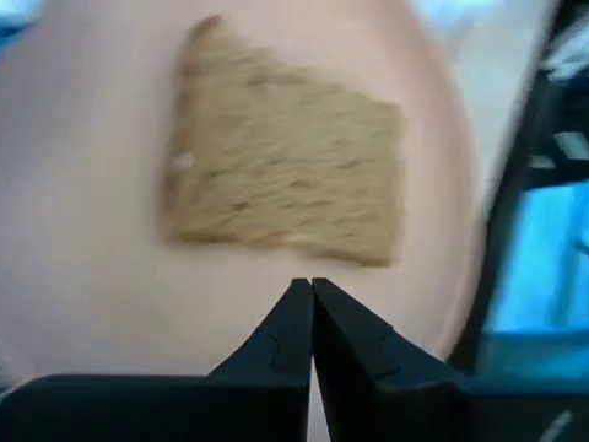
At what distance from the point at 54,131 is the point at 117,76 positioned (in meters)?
0.029

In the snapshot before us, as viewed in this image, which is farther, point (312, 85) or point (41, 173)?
point (312, 85)

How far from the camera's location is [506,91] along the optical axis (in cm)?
29.4

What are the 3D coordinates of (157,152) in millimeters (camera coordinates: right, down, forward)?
(-49, -24, 138)

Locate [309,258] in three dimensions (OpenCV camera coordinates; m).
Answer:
(0.006, 0.016, 0.166)

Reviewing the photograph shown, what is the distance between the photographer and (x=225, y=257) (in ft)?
0.483

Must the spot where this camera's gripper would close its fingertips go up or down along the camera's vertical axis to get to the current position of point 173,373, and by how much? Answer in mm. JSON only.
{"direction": "down", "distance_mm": 30}

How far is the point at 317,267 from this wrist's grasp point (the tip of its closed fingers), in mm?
58

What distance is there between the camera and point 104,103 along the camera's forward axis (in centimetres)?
13.1

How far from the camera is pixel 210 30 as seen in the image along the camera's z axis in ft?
0.501

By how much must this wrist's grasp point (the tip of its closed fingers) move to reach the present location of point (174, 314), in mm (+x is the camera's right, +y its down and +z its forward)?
(-45, 12, 24)

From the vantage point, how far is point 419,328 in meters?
0.187

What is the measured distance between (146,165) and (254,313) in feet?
0.220

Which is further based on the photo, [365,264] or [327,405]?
[365,264]

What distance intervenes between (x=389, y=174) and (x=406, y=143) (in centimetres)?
2.5

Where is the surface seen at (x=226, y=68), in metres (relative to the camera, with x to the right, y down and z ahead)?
(-0.027, -0.060, 0.154)

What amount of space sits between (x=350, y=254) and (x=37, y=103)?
127 millimetres

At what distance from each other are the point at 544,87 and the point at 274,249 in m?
0.294

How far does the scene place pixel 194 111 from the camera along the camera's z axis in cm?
14.6

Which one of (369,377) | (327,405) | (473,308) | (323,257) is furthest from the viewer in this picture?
(473,308)

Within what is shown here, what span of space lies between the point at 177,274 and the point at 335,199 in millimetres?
73

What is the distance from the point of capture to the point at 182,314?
13.5 cm

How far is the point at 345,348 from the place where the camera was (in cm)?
7.0

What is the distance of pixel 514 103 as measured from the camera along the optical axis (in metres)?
0.299

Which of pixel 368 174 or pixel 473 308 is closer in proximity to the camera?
pixel 368 174

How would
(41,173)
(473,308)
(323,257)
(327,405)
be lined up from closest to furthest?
1. (327,405)
2. (41,173)
3. (323,257)
4. (473,308)

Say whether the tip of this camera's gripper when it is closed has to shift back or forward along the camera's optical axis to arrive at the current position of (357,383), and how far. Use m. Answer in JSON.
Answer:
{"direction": "back", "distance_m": 0.045}
